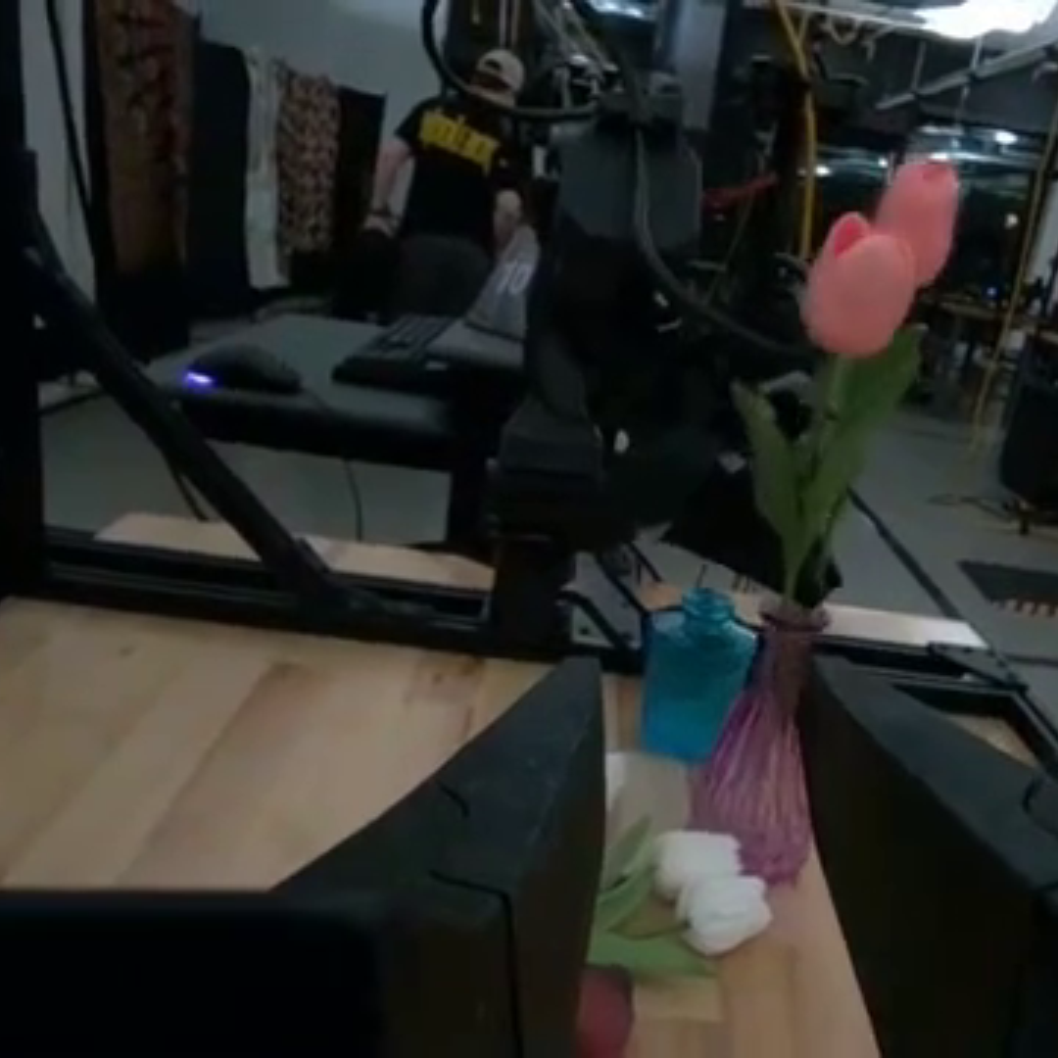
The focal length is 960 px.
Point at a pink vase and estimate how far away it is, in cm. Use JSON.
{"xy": [750, 780], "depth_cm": 48.7}
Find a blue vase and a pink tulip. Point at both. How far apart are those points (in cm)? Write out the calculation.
Blue vase: at (700, 645), depth ≈ 57.1 cm
Pink tulip: at (856, 304), depth ≈ 38.2 cm
Gap in the image plane ≈ 16.5 cm
Depth gap = 57.1 - 38.2 = 18.9 cm
Distance = sqrt(gap in the image plane^2 + depth gap^2) = sqrt(16.5^2 + 18.9^2) = 25.1 cm
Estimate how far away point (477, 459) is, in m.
1.048
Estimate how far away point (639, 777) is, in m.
0.570
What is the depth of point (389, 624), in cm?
67.7
